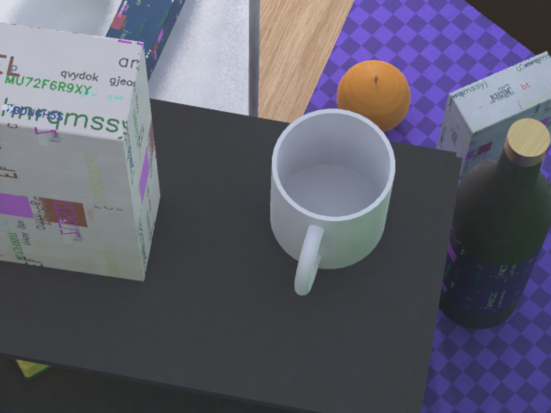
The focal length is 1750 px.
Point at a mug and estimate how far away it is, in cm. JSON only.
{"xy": [330, 183], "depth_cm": 121.0}
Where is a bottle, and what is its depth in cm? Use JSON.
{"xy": [498, 231], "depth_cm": 131.1}
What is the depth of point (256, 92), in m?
1.443
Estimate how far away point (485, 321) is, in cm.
147.4
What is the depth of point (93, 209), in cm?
107.9
